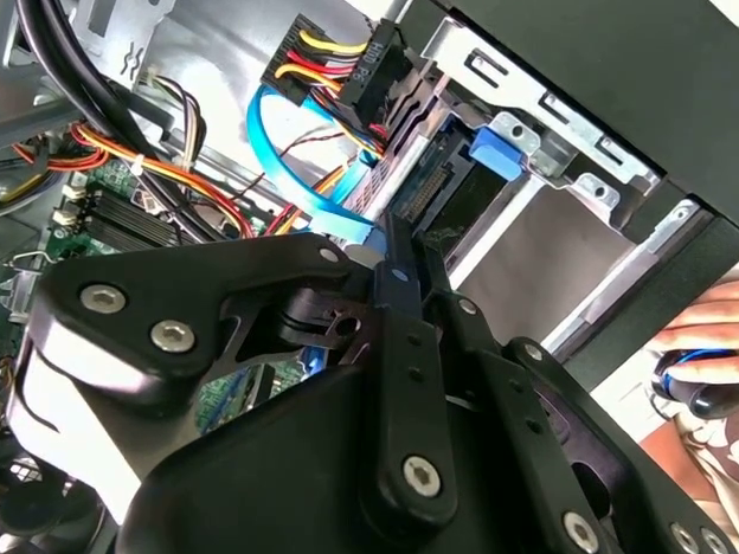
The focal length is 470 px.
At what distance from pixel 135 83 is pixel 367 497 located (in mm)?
234

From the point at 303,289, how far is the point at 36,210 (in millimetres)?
302

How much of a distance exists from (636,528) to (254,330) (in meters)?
0.083

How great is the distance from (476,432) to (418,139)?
103 mm

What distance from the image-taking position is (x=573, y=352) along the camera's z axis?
16.7 cm

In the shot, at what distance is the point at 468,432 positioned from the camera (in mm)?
86

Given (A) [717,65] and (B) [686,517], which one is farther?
(A) [717,65]

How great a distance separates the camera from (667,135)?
0.130 meters

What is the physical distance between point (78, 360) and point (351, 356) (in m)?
0.051

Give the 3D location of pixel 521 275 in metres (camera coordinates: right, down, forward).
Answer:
(0.081, -0.001, 0.249)

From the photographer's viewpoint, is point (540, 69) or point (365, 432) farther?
point (540, 69)

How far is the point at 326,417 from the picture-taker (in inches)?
2.98

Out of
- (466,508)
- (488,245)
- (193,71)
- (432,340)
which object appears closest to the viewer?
(466,508)

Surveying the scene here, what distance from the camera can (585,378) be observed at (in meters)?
0.172

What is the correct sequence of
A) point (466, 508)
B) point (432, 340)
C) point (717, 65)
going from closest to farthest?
point (466, 508) < point (432, 340) < point (717, 65)

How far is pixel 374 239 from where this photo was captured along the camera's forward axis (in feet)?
0.484

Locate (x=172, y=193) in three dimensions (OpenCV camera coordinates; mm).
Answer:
(-99, -42, 234)

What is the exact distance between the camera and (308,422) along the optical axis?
7.3 centimetres

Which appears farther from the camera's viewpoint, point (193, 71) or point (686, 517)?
point (193, 71)

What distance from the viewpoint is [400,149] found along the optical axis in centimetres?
17.7

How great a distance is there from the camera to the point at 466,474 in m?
0.076

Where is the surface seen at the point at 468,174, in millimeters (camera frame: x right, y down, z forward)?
(33, -34, 156)
